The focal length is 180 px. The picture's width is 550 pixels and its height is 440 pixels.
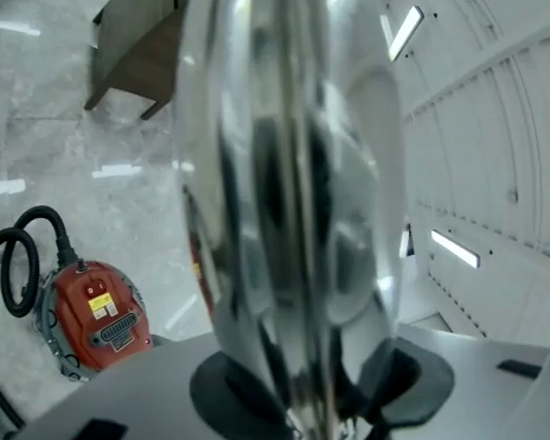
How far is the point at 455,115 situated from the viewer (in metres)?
1.338

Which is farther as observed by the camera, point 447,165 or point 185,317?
point 447,165

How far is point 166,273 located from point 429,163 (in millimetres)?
3663

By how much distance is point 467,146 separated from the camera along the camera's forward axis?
1.320 m

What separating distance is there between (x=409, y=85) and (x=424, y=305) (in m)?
4.318

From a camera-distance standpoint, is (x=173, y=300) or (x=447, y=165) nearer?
(x=173, y=300)

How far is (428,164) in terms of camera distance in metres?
2.298

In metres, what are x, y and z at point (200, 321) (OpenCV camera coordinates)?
(-0.492, 0.631, 1.036)

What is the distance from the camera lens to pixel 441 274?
8.653 feet

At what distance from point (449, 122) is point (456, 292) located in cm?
303.7

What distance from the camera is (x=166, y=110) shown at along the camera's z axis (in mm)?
1252

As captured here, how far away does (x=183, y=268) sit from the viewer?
108.6 centimetres

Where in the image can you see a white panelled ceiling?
(524,104)

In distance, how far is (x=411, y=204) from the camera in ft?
10.827

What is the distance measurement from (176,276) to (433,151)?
3544 mm

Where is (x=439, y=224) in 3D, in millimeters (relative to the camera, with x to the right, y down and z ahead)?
(2940, 53, 2397)

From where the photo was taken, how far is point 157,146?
1.128 m

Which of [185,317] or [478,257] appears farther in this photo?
[478,257]
